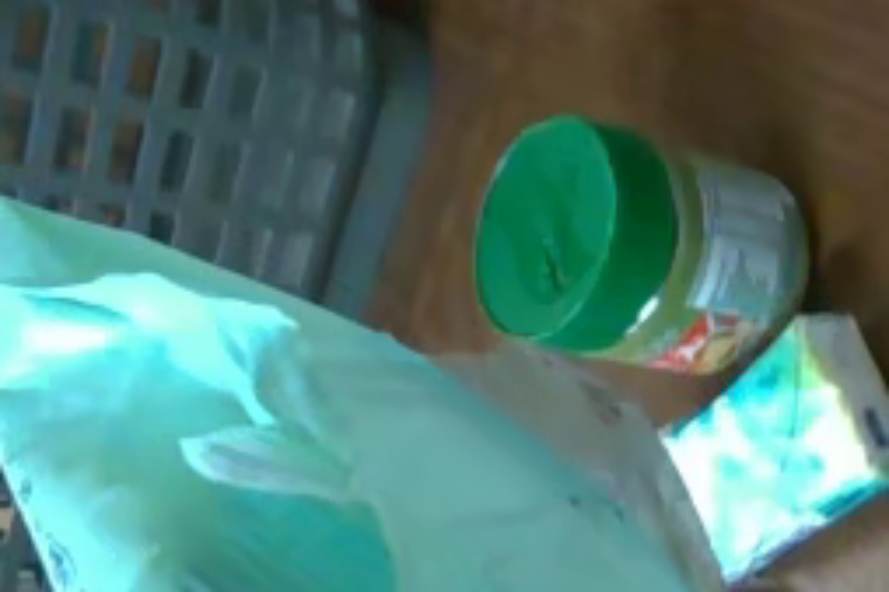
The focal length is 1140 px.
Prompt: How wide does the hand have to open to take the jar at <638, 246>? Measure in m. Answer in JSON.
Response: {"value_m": 0.058}

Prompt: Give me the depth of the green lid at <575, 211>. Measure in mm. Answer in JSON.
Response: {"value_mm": 318}

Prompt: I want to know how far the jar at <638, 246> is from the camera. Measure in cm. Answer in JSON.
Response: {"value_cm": 30.8}

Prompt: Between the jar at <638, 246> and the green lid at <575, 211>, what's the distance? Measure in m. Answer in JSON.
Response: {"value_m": 0.022}

